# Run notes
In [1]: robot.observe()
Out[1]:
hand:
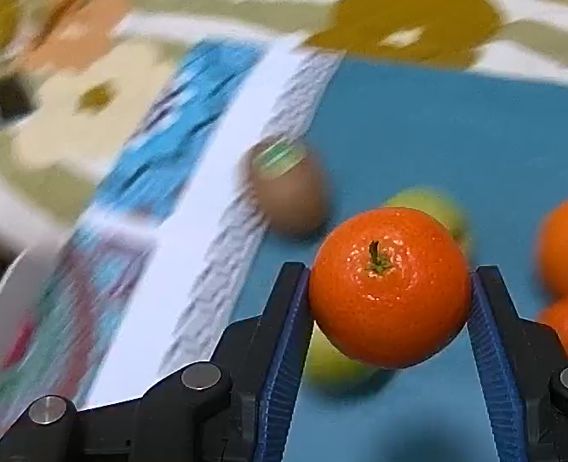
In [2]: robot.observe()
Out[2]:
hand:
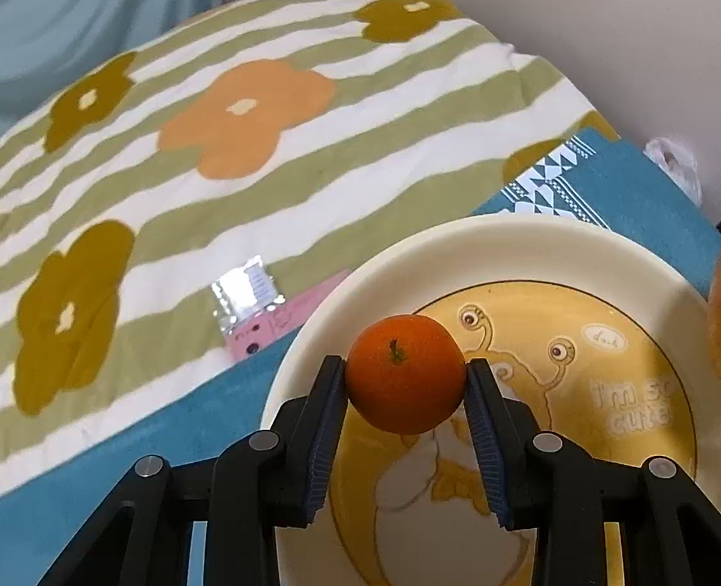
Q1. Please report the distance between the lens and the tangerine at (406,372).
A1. roughly 10.3 cm

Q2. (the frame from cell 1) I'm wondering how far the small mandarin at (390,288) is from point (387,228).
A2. roughly 1.4 cm

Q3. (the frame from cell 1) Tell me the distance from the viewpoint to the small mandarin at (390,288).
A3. roughly 10.3 cm

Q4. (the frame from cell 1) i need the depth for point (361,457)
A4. roughly 23.4 cm

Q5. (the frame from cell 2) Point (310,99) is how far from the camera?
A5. roughly 54.8 cm

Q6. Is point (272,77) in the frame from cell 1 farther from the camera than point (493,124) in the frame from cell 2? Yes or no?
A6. no

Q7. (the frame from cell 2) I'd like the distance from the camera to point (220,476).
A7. roughly 7.0 cm

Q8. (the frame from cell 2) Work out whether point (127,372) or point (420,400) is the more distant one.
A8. point (127,372)

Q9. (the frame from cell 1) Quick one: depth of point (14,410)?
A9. roughly 27.7 cm

